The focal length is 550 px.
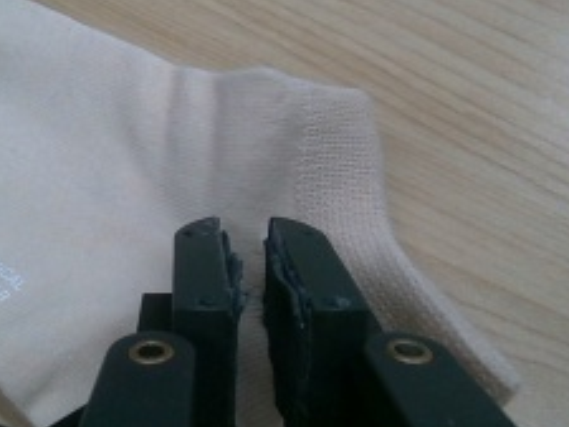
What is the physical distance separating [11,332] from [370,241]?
0.064 m

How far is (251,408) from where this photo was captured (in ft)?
0.283

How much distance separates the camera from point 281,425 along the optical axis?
0.086m

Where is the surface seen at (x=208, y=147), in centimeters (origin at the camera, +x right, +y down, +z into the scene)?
(-1.5, -1.3, 10.7)

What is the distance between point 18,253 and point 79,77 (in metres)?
0.046

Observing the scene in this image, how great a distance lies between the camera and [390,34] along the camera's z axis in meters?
0.154

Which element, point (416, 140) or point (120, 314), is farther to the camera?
point (416, 140)

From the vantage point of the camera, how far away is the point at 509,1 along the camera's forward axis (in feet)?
0.531

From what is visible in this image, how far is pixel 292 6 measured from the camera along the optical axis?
0.523 ft

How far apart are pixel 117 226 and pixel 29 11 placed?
72 mm

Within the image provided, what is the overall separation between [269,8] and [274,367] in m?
0.109

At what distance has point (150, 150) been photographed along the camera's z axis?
0.109 m

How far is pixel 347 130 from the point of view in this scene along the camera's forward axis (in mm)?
108

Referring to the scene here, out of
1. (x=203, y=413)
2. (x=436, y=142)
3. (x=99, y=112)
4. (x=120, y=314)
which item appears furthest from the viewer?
(x=436, y=142)

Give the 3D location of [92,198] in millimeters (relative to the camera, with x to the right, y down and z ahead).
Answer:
(-38, -3, 105)

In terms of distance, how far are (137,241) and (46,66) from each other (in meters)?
0.054

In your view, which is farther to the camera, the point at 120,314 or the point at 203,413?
the point at 120,314

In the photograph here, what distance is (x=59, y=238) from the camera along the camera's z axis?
98 millimetres

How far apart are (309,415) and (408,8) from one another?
123mm

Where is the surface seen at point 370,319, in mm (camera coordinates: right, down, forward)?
(11, 14, 75)

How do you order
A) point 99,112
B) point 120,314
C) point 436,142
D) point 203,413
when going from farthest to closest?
1. point 436,142
2. point 99,112
3. point 120,314
4. point 203,413

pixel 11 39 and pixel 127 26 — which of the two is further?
pixel 127 26

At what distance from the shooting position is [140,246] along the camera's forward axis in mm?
98
